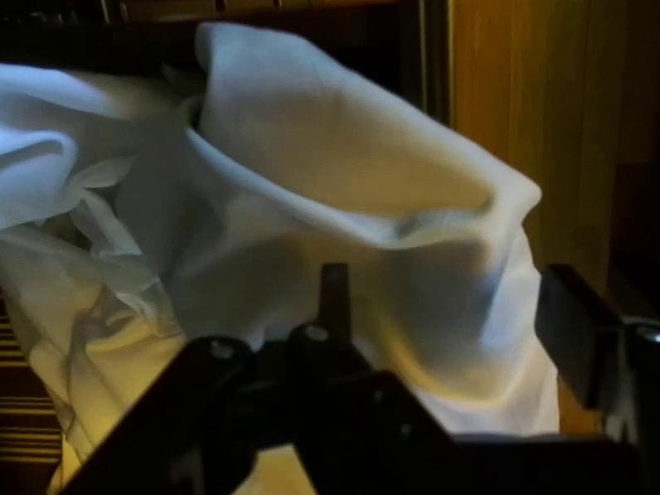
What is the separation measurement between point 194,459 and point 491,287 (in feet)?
0.32

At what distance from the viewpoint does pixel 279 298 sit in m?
0.18

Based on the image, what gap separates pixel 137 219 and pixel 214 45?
0.257ft

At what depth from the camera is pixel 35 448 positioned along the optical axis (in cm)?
48.0

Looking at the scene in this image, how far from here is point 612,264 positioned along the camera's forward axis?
1211mm

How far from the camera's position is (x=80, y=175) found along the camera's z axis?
0.23 meters

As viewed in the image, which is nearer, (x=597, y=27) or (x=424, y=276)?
(x=424, y=276)

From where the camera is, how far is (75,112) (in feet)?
0.68

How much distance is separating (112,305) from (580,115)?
3.421 ft

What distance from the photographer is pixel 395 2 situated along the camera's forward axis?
0.542ft

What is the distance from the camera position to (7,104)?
0.20m

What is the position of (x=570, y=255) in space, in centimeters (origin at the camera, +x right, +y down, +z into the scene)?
(48.7, 1.7, 123.2)

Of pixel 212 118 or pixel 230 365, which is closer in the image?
pixel 230 365

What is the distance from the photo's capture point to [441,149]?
0.16m

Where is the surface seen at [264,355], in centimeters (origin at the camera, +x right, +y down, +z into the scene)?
(-1.3, 2.2, 12.6)

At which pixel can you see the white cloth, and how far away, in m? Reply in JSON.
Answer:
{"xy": [267, 206], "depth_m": 0.172}

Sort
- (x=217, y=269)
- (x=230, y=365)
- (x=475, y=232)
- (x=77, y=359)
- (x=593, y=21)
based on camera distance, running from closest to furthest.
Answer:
1. (x=230, y=365)
2. (x=475, y=232)
3. (x=217, y=269)
4. (x=77, y=359)
5. (x=593, y=21)

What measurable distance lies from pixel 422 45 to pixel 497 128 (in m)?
1.05
